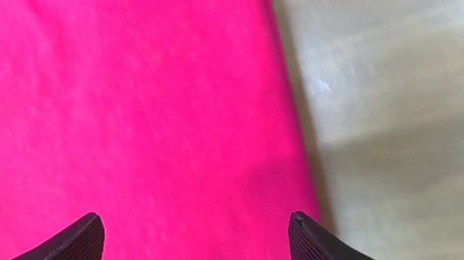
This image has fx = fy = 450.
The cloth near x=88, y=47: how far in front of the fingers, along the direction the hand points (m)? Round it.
0.12 m
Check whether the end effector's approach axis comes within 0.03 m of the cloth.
No
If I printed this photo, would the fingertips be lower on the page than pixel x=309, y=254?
No
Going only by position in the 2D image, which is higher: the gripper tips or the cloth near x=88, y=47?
The cloth near x=88, y=47
